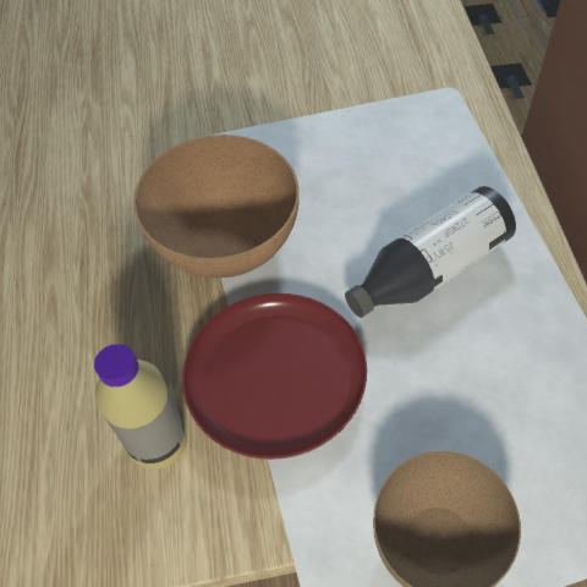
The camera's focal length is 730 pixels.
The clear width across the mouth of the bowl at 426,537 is 4.5 inches.
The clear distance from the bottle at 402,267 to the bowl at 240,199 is 3.1 inches.
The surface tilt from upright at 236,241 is 90°.
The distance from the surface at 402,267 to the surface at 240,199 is 8.6 inches.
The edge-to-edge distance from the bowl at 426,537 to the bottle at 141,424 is 7.3 inches.
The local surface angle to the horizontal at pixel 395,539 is 42°.
